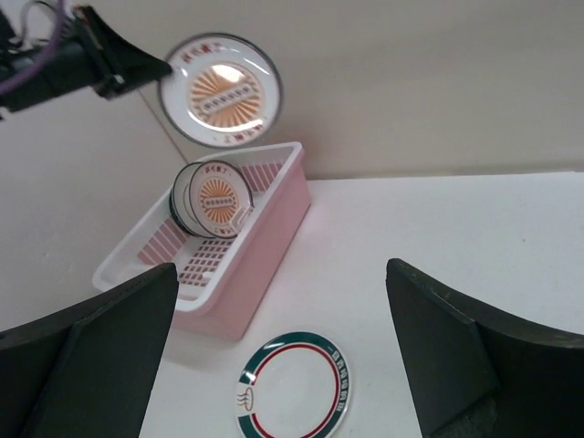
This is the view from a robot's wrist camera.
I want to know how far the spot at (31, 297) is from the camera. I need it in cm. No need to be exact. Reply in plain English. It's 76 cm away.
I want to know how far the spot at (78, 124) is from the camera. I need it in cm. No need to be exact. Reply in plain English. It's 83 cm away.
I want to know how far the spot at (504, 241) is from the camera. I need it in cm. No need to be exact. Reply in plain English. It's 58 cm away.
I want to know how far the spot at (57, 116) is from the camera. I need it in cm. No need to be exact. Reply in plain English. It's 79 cm away.
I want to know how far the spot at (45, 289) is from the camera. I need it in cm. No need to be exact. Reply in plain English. It's 78 cm away.
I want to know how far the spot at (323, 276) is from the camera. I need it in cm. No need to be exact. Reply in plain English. It's 67 cm away.
